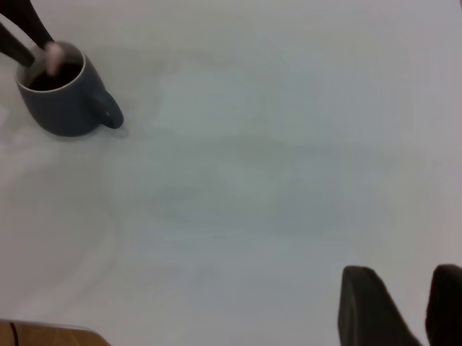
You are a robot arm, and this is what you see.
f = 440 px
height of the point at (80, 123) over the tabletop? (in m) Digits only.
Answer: 0.025
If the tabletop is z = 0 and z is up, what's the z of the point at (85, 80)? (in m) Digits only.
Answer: 0.087
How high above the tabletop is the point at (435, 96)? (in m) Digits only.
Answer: 0.000
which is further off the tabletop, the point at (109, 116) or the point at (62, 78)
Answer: point at (62, 78)
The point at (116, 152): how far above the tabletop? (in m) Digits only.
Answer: 0.000
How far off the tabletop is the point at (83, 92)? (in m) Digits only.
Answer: 0.076
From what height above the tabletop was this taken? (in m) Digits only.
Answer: 0.481
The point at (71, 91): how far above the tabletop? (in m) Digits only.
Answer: 0.087
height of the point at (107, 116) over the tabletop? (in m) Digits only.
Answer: 0.039
